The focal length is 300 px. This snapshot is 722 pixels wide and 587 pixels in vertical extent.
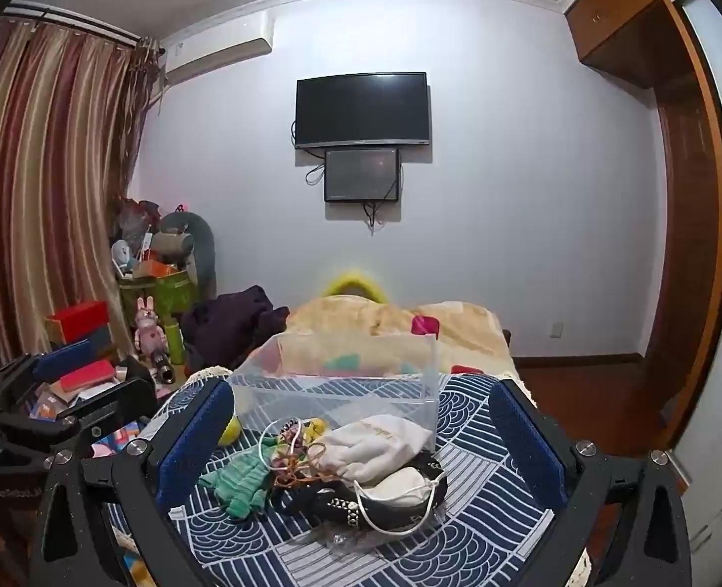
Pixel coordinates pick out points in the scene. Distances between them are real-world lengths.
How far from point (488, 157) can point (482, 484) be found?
1.641m

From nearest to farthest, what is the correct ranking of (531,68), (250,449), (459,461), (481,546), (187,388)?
(481,546) < (459,461) < (250,449) < (187,388) < (531,68)

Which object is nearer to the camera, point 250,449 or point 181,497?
point 181,497

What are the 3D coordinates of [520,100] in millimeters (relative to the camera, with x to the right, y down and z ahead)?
(922, -1122, 1329)

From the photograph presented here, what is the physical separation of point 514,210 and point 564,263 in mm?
454

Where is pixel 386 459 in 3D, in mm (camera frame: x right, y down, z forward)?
(22, 142, 235)

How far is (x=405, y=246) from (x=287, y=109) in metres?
1.069

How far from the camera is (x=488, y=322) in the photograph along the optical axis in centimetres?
91.0

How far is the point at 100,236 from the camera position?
1.325 m

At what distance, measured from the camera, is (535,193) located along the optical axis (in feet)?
4.799

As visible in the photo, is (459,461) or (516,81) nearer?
(459,461)

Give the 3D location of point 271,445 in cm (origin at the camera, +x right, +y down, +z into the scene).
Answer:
(-10.2, 17.2, 30.6)

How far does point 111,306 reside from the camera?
4.526ft

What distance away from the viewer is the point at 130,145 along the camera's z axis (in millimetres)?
1528

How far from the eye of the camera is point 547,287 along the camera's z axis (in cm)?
158.1

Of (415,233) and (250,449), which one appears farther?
(415,233)

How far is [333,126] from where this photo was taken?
1.466m

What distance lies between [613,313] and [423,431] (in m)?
2.078

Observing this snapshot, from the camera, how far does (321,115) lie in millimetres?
1457

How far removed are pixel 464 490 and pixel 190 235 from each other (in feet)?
6.182

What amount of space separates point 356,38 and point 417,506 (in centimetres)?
205.7

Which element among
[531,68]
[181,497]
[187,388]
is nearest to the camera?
[181,497]

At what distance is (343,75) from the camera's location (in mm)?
1375
